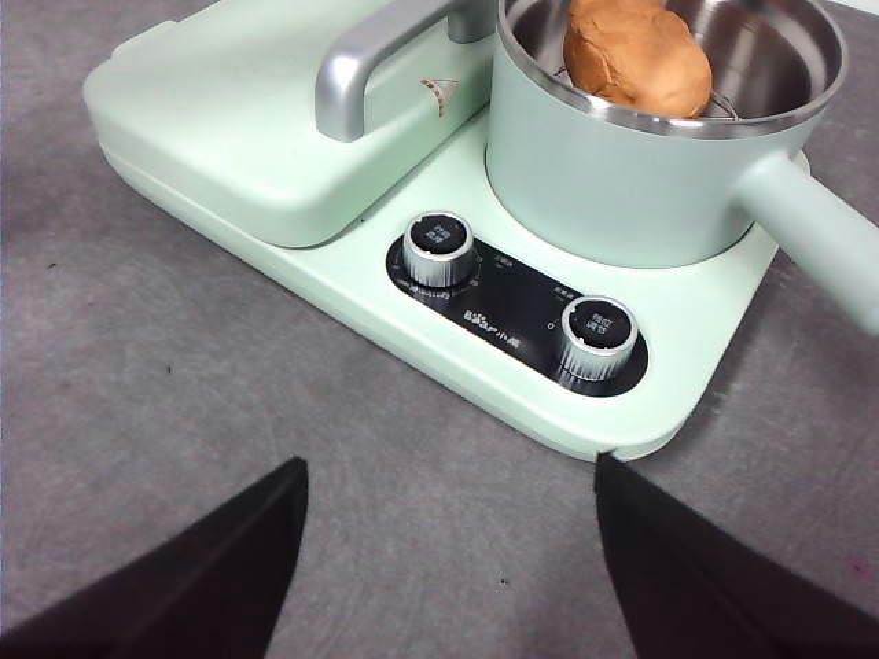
Q1. What's the planar correction from the current tool axis to the lid @ (202,102)?
A1. 12.6 centimetres left and 6.5 centimetres up

Q2. How far from the camera would you say the pot @ (624,186) is?
A2. 27.1 centimetres

Q3. Right or left: which way to slide the gripper toward the pot @ (624,186)?
A3. right

